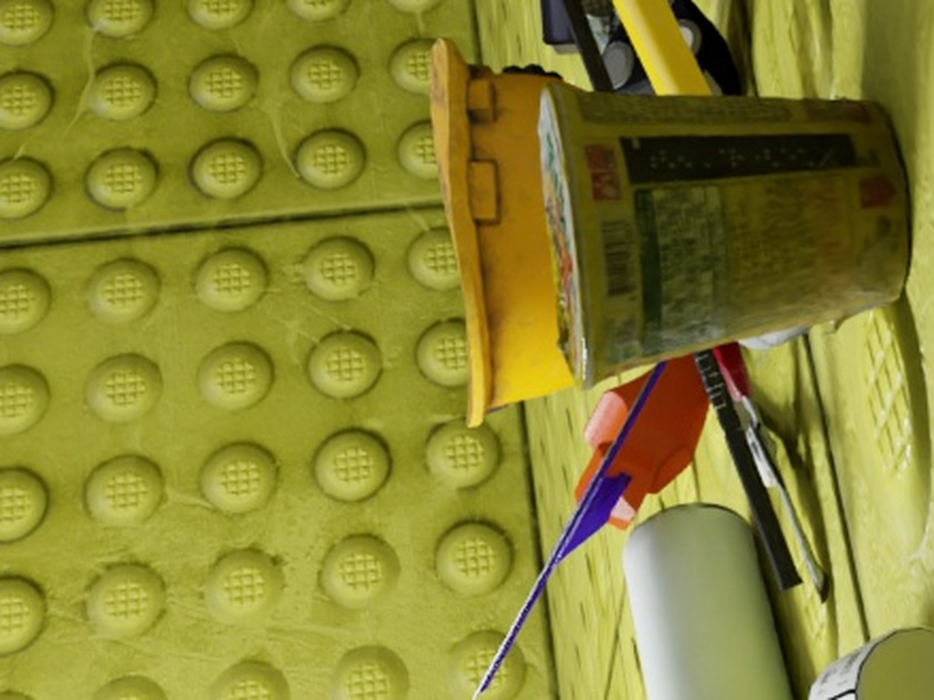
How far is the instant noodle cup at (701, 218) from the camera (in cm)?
63.2
